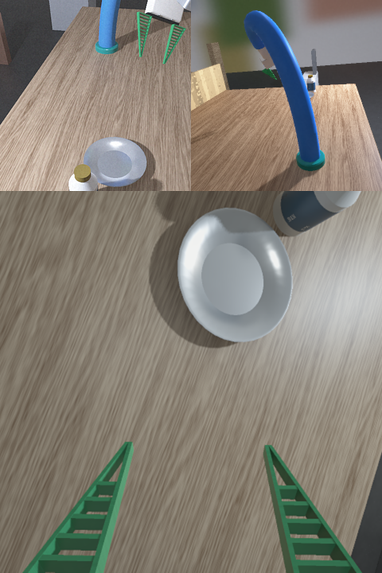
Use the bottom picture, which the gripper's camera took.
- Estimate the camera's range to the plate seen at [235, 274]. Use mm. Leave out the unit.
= 343
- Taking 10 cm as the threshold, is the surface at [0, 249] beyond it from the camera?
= Yes
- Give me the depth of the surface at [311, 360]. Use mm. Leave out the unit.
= 393
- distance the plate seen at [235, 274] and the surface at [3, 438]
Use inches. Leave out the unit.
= 11.2
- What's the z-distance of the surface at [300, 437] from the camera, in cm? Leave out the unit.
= 39.3
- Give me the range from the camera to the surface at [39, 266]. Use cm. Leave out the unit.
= 27.8
